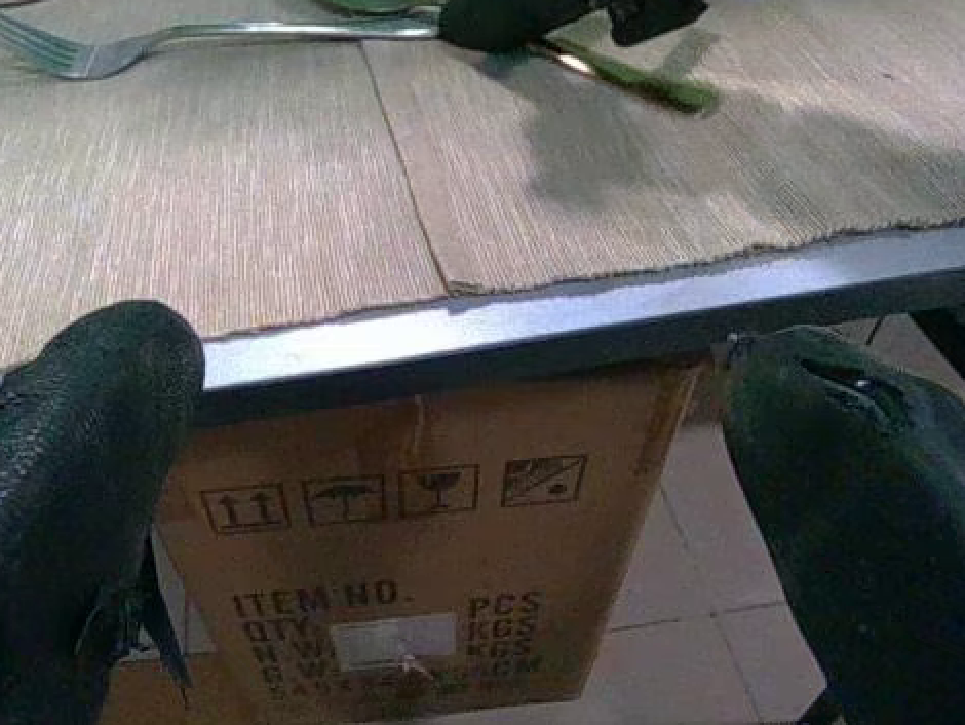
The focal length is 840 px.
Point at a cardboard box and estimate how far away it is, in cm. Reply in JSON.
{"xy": [403, 545], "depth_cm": 55.6}
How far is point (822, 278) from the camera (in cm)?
24.4
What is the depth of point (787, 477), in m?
0.086
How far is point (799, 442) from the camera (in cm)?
8.3
